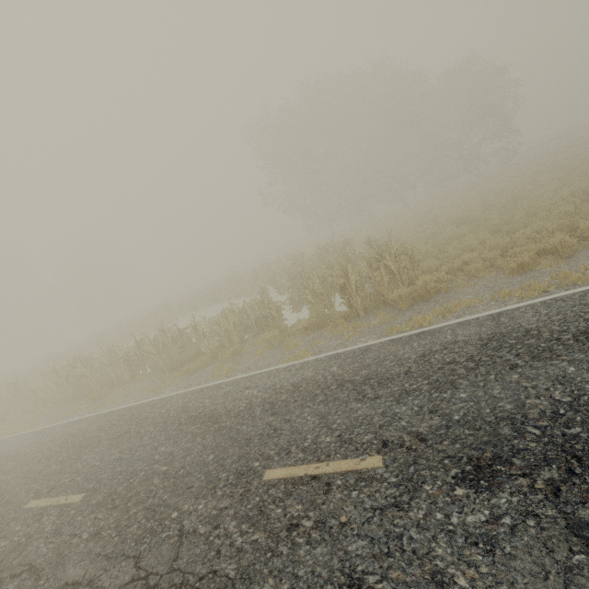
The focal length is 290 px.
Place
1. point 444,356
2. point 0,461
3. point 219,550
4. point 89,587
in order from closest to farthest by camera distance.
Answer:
point 219,550 → point 89,587 → point 444,356 → point 0,461

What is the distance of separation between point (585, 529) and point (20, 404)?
22795 millimetres

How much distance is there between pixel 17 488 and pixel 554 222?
1757 cm

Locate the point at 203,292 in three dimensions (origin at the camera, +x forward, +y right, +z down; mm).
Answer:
(29422, -9056, -230)

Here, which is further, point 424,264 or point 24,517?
point 424,264

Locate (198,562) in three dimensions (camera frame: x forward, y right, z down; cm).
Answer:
(351, -115, 320)

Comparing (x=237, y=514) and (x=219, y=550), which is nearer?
(x=219, y=550)

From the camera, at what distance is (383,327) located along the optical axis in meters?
8.15

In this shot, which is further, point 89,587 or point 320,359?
point 320,359

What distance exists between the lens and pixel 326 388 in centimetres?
595

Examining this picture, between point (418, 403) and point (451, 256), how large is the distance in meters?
8.35

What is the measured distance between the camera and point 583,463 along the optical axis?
2.87 meters

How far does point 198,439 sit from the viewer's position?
6023 mm

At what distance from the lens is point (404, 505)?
3.18 metres

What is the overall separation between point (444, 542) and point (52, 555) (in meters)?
5.75

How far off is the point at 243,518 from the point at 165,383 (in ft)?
26.8

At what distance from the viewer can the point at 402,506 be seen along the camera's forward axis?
3.17 meters

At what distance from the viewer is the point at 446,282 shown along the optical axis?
28.5ft

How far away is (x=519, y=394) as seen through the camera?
12.9ft

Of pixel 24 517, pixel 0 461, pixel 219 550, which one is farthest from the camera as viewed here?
pixel 0 461
